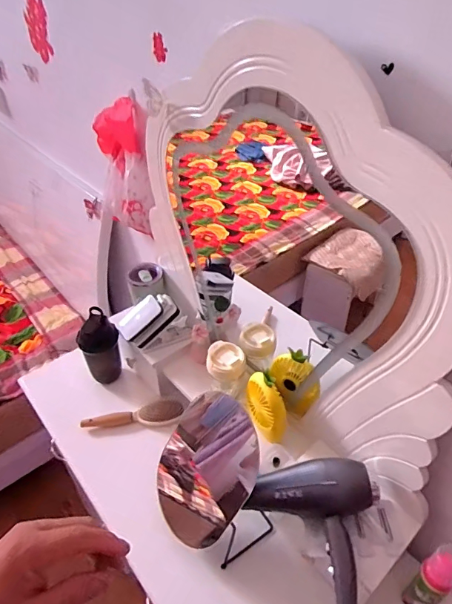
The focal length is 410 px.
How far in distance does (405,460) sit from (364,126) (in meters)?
0.461

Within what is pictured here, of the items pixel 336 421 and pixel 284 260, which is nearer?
pixel 336 421

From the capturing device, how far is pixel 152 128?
2.327 feet

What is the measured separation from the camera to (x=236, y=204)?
6.214ft

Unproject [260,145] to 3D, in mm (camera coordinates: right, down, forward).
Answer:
(183, -830, 2204)

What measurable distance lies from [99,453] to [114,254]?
22.79 inches

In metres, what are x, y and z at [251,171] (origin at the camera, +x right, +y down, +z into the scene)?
(0.130, -0.659, 2.099)

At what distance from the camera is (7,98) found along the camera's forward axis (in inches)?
49.09

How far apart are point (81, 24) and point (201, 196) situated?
100.4 centimetres

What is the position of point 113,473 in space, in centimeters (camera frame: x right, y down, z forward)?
(-33.0, 50.1, 121.0)

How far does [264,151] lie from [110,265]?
1250mm

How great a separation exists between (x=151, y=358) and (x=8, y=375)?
66.8cm

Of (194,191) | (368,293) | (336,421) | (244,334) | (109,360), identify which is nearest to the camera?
(336,421)

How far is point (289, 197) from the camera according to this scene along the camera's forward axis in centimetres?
190.5

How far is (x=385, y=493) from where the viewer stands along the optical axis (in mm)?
649

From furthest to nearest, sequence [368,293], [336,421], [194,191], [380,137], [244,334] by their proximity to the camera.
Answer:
[194,191] → [368,293] → [244,334] → [336,421] → [380,137]

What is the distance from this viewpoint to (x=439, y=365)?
1.580ft

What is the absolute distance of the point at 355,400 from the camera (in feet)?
2.042

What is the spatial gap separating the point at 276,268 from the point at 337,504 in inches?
43.48

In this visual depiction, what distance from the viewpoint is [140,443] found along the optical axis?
1228mm

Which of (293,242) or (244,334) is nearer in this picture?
(244,334)

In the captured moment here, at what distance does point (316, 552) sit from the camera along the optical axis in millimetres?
600

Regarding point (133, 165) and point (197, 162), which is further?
point (197, 162)
